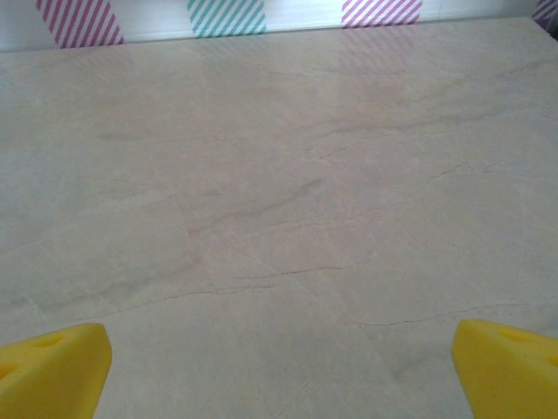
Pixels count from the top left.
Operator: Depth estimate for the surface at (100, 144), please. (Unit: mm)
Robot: Looks like 284mm.
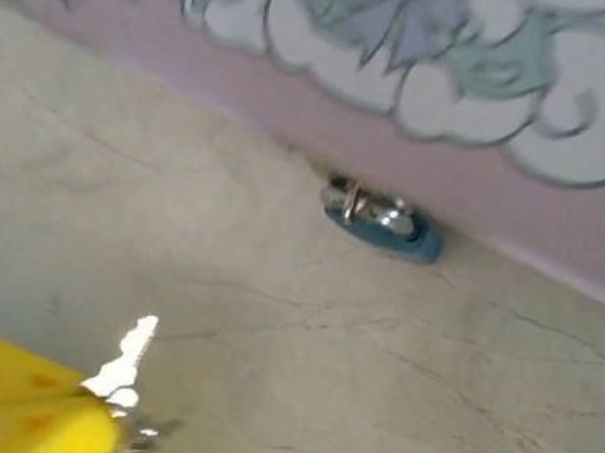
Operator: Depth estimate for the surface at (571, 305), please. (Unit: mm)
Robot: Looks like 150mm.
